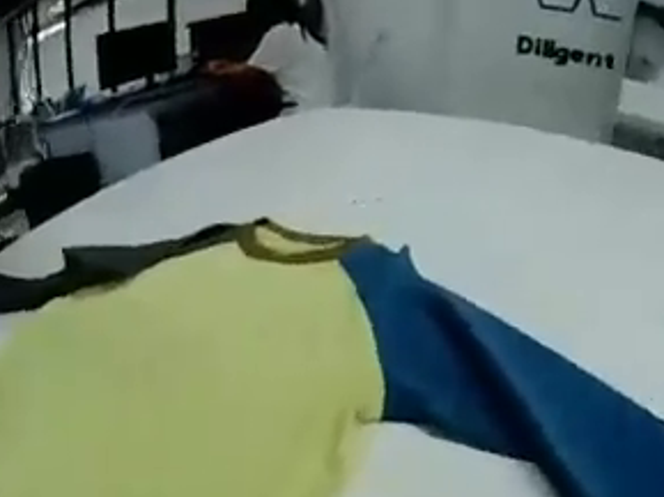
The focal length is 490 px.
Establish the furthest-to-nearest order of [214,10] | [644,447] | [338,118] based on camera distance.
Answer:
[214,10]
[338,118]
[644,447]

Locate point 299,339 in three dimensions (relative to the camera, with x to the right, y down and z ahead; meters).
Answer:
(-0.022, 0.060, 0.322)

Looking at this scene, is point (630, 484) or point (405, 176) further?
point (405, 176)

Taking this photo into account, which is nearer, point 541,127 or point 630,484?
point 630,484

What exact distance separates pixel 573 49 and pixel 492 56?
432mm

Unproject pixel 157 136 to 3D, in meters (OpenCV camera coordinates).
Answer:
(-0.820, -0.551, 2.132)

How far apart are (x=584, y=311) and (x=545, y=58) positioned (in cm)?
241.9

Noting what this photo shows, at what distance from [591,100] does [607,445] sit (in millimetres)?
2518

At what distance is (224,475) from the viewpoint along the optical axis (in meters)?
0.23

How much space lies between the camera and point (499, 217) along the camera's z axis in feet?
1.67

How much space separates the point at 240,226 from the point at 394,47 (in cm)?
225.0

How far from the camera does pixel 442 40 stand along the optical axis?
2457 millimetres

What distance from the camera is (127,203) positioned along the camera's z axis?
0.67 metres

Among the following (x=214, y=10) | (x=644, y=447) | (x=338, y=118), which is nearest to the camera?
(x=644, y=447)

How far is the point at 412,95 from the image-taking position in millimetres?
2600

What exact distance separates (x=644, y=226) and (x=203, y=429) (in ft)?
1.71

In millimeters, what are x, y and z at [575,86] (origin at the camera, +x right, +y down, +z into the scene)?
(1191, -936, 2262)

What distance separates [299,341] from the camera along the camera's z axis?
320 millimetres

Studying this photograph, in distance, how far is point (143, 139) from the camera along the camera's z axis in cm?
215.4

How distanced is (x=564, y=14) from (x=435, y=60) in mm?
730

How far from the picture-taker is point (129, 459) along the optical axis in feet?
0.79

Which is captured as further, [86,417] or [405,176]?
[405,176]

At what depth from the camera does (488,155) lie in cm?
75.2
